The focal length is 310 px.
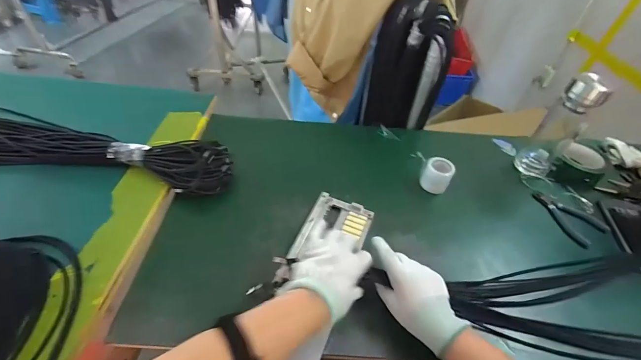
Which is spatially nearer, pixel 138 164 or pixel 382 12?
pixel 138 164

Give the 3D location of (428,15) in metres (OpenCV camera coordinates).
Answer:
(0.209, -0.320, 0.609)

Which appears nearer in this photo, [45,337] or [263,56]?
[45,337]

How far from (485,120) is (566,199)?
2.592 feet

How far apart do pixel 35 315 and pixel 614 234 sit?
0.90m

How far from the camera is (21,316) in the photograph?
0.38 metres

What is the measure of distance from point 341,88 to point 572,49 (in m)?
1.17

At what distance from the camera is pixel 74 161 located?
0.57 m

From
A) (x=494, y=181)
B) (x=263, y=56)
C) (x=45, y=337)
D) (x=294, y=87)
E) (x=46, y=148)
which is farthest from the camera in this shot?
(x=263, y=56)

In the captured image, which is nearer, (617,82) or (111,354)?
(111,354)

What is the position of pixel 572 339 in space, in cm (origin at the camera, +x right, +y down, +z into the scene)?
(35.4, 22.4, 44.3)

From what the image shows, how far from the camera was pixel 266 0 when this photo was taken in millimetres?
1360

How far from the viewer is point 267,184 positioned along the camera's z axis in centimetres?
72.7

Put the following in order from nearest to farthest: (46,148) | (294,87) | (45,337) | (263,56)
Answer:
(45,337), (46,148), (294,87), (263,56)

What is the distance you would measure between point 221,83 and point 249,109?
0.29 meters

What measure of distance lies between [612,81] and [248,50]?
203.4 cm

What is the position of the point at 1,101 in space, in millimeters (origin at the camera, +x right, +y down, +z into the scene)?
(-688, -170, 670)

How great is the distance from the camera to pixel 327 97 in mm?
896

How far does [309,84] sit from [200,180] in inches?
16.43

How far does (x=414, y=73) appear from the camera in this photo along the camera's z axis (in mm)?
684

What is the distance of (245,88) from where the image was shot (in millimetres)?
2174

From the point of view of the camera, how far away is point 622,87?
3.797 feet

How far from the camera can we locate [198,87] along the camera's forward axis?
2.15 meters
